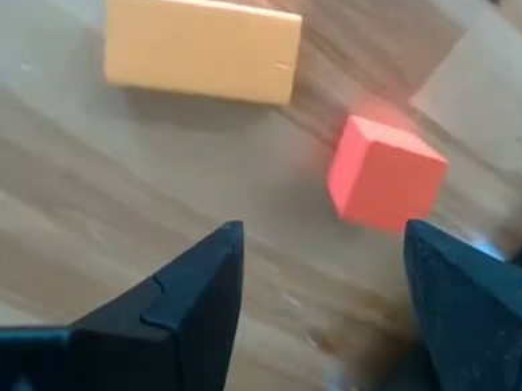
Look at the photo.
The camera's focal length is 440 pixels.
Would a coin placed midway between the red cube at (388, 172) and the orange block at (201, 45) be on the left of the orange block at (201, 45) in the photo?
No.

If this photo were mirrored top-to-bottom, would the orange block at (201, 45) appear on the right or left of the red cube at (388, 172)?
Left.

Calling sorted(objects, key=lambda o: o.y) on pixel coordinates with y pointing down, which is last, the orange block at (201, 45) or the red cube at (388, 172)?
The red cube.

